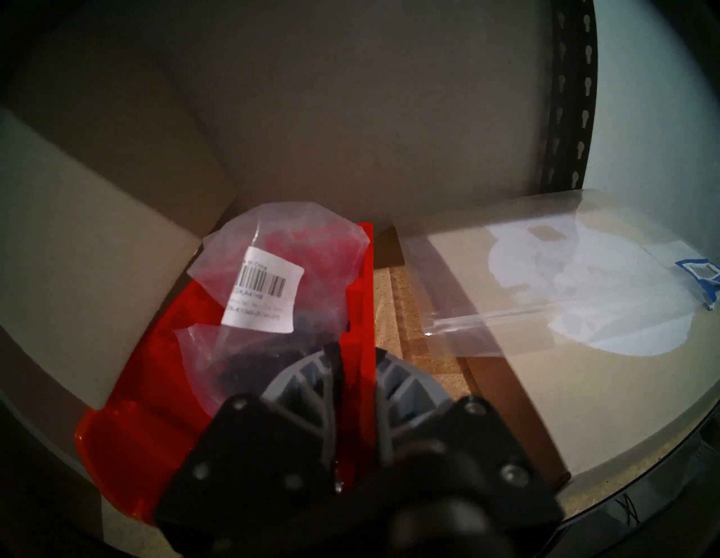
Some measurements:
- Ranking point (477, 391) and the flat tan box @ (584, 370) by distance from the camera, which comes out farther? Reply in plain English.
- Looks like point (477, 391).
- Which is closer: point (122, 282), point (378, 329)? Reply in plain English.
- That would be point (122, 282).
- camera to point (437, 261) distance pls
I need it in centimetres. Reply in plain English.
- Its depth is about 18.6 cm.
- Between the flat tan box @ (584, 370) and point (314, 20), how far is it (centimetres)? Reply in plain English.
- It's about 33.5 cm.
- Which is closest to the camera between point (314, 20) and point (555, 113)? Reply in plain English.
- Point (314, 20), it seems.
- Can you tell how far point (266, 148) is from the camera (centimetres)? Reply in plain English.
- Around 28.4 cm.
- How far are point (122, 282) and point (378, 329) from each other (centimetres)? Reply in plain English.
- 15.4 cm or so.
